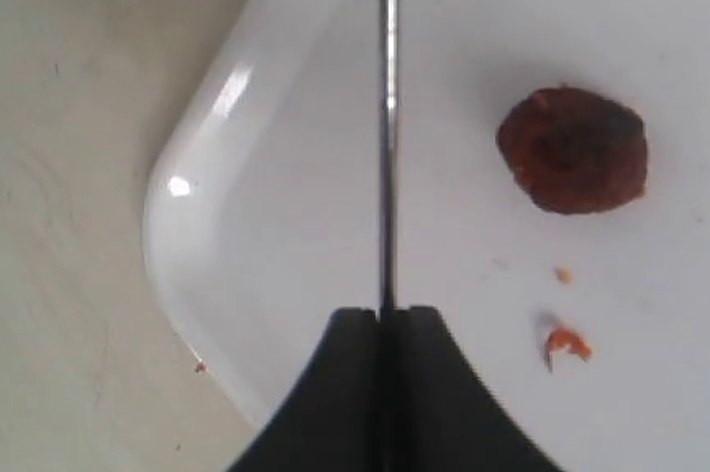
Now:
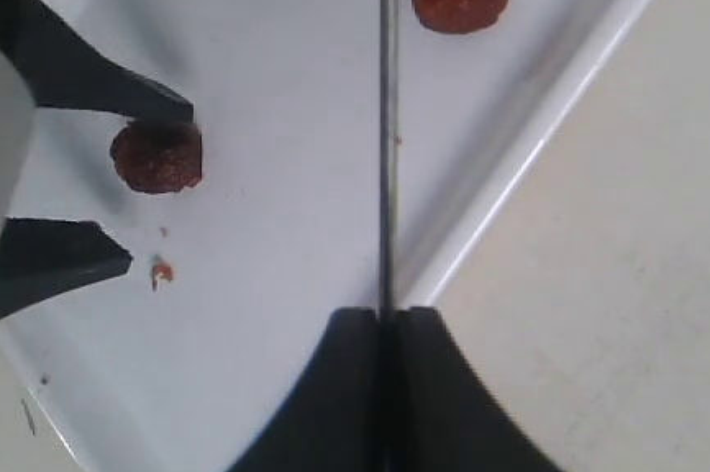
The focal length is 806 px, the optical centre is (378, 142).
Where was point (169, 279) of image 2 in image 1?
[583, 355]
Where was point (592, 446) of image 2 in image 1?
out of view
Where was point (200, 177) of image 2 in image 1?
[640, 193]
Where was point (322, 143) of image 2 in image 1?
out of view
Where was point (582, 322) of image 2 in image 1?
out of view
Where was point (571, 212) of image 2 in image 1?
out of view
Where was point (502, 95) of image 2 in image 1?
out of view
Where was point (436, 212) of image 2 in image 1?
out of view
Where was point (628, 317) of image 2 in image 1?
out of view
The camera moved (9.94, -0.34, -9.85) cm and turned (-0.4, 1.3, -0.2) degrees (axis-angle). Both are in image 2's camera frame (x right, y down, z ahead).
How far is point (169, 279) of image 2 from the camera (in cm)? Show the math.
Match in image 1: (583, 355)
Lens distortion: small
Without the rotation = (583, 355) rotated by (0.4, -1.3, 0.2) degrees = (563, 349)
Parallax in x = 563 − 169 = 394 px
Pixels from centre = 563 − 378 = 185 px
Depth = (focal length × move right − pixels from centre × move ahead) ÷ parallax = (806 × 9.94 − 185 × (-9.85)) ÷ 394 = (8011.64 − (-1822.25)) ÷ 394 = 9833.89 ÷ 394 = 25.0 cm
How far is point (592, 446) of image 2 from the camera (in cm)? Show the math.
Match in image 1: out of view, so can't triangulate
Depth by eye ≈ 18.8 cm
